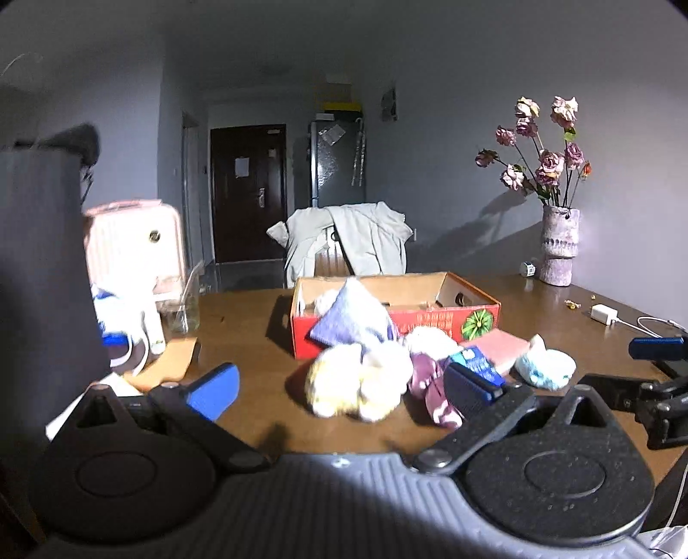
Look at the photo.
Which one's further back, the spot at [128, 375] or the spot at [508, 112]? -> spot at [508, 112]
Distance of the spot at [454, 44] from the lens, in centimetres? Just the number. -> 130
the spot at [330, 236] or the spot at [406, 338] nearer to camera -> spot at [406, 338]
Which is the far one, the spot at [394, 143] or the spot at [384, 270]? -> spot at [394, 143]
